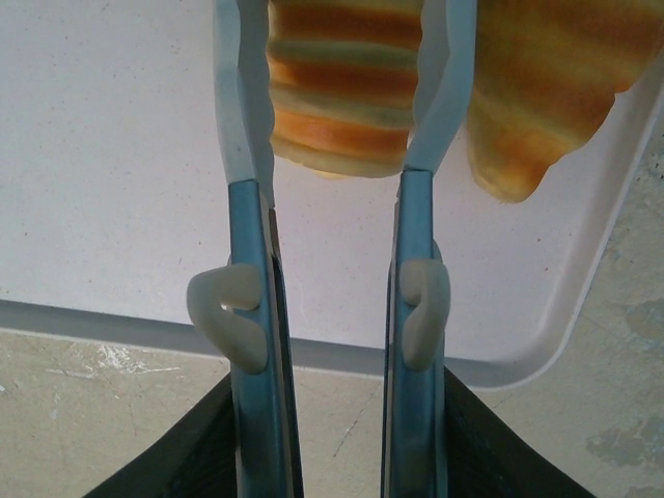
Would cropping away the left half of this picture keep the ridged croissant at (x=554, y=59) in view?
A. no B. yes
B
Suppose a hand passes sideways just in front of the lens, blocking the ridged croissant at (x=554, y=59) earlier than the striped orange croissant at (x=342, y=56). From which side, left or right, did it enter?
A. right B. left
A
